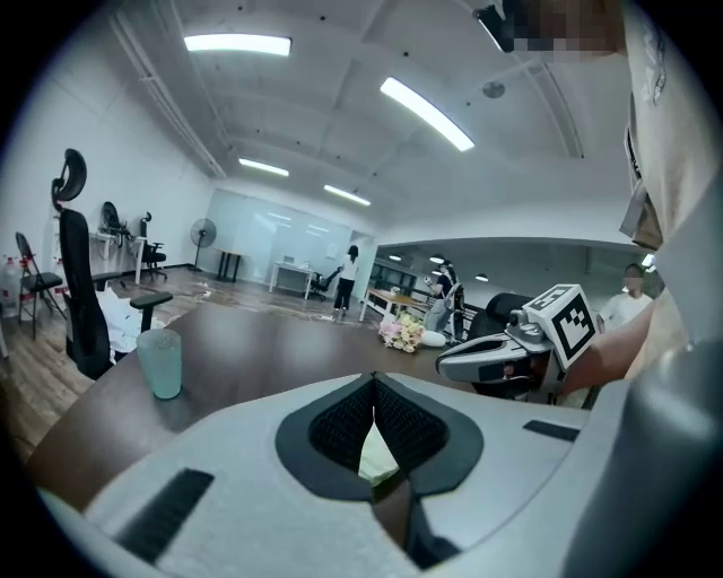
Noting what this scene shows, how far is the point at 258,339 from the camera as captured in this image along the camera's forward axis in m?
0.454

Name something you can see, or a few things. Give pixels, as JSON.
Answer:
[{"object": "pack", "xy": [379, 458]}]

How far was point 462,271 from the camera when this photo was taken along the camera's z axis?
515.6 cm

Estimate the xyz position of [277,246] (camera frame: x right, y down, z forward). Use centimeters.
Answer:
(-246.6, -117.1, 433.9)

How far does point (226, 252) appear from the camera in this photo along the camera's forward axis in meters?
3.619

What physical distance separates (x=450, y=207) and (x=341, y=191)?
2.517m

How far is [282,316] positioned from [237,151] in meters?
5.335

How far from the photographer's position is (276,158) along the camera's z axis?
3636 millimetres

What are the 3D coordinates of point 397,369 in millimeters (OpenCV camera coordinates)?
(98, 262, 520)

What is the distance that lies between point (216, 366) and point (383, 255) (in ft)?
17.713

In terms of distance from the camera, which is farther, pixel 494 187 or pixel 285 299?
pixel 285 299

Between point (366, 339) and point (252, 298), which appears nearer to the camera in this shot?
point (366, 339)

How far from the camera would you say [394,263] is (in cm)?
554.1

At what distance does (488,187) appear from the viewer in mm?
2277

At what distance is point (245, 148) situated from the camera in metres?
3.129

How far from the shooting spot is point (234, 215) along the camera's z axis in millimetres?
3777

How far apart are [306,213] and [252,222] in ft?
5.034

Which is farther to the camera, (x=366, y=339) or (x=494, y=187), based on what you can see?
(x=494, y=187)
